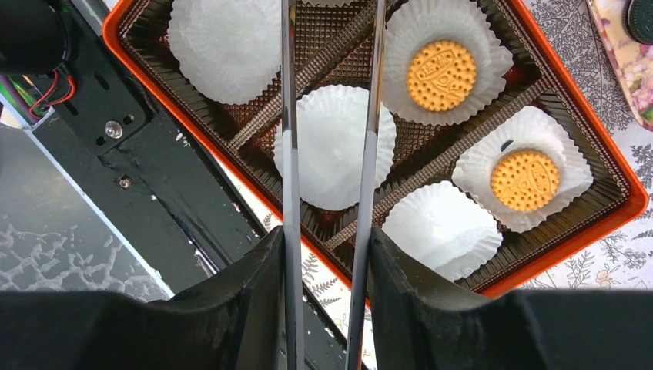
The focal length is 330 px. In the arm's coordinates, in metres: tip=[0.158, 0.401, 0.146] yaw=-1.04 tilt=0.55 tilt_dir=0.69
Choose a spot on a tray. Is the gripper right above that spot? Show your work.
Tray: at (232, 129)
Spot straight below the gripper: (345, 157)
Error right in the picture ≈ -0.084 m
Error up in the picture ≈ 0.026 m
Picture right, in the arm's axes = (cos(yaw), sin(yaw)) = (cos(-1.04), sin(-1.04)) = (0.506, -0.862)
Picture up, in the arm's axes = (-sin(yaw), cos(yaw)) = (0.862, 0.506)
Move = error right × picture right + error up × picture up = -0.084 × (0.506, -0.862) + 0.026 × (0.862, 0.506) = (-0.020, 0.086) m
New position = tip + move = (0.158, 0.401) + (-0.020, 0.086) = (0.138, 0.487) m
Distance to move = √((-0.020)² + 0.086²) = 0.088 m
Lined up (within 0.02 m)? 0.088 ≥ 0.02, so no
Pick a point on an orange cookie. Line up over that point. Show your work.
Orange cookie: at (524, 176)
Spot straight below the gripper: (345, 157)
Error right in the picture ≈ 0.140 m
Error up in the picture ≈ -0.013 m
Picture right, in the arm's axes = (cos(yaw), sin(yaw)) = (cos(-1.04), sin(-1.04)) = (0.506, -0.862)
Picture up, in the arm's axes = (-sin(yaw), cos(yaw)) = (0.862, 0.506)
Move = error right × picture right + error up × picture up = 0.140 × (0.506, -0.862) + (-0.013) × (0.862, 0.506) = (0.060, -0.127) m
New position = tip + move = (0.158, 0.401) + (0.060, -0.127) = (0.218, 0.274) m
Distance to move = √(0.060² + (-0.127)²) = 0.140 m
Lined up already (within 0.02 m)? 0.140 ≥ 0.02, so no
